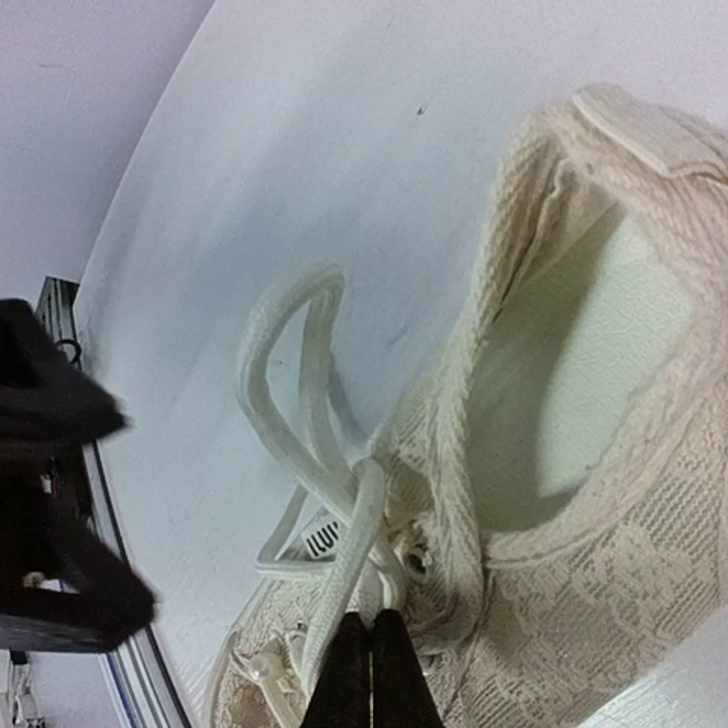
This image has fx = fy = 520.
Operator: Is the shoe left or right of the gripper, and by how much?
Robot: Should be 2.8 cm to the right.
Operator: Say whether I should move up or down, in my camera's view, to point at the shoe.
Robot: Up, toward the shoe.
